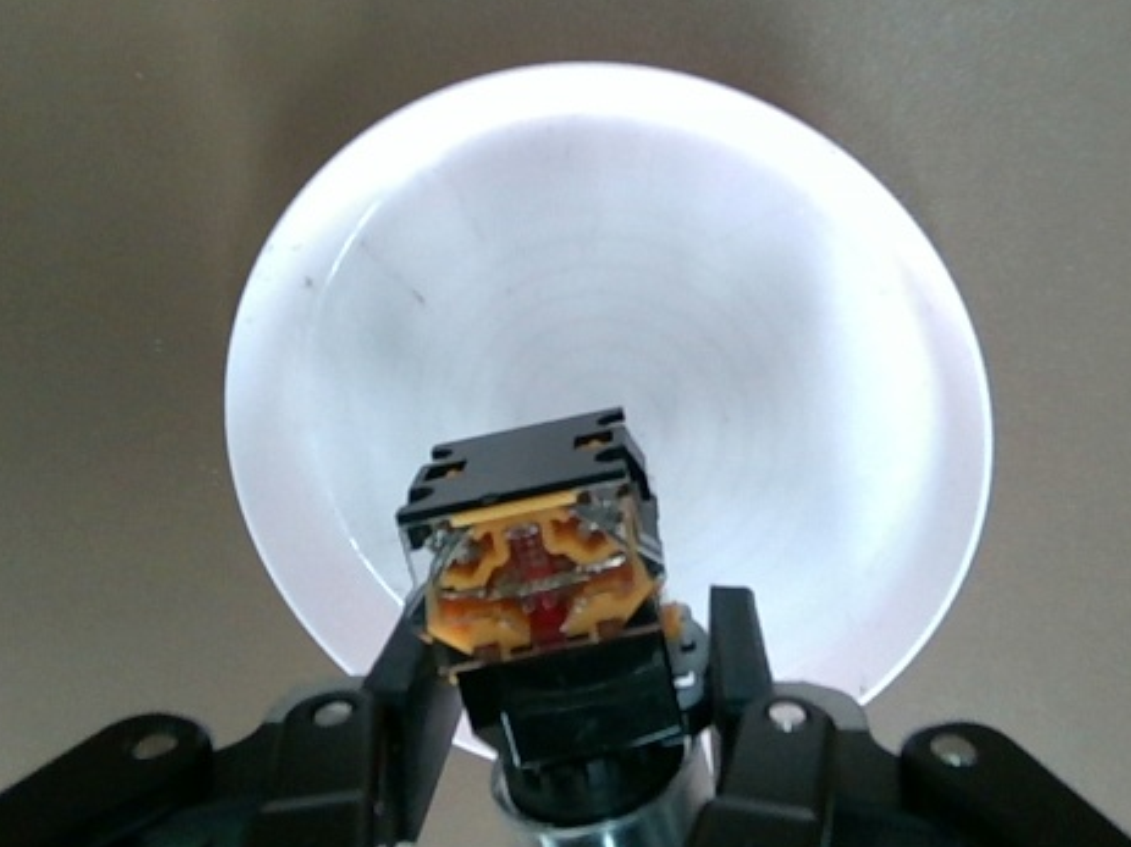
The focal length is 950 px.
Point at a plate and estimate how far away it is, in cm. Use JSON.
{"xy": [553, 240], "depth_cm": 23.0}
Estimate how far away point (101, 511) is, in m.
0.268
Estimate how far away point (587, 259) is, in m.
0.231
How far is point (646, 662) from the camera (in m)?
0.130
